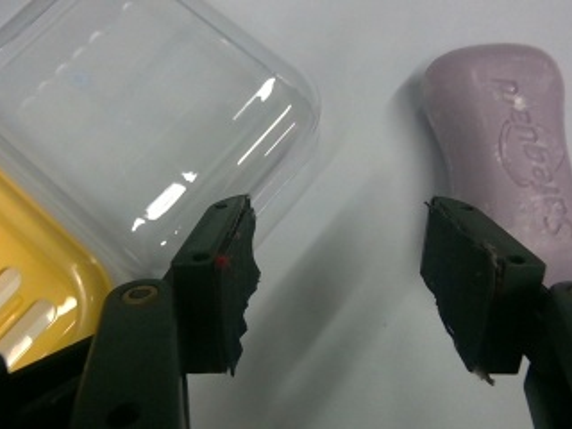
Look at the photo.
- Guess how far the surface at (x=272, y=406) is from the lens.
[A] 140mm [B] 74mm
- A
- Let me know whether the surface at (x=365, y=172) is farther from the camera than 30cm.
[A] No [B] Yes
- A
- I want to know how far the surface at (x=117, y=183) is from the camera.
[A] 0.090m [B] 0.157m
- B
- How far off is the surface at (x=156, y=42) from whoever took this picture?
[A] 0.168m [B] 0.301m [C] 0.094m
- A
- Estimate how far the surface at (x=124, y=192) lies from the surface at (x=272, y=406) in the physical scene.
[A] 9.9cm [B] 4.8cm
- A
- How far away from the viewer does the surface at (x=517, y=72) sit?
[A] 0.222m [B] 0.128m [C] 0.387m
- B
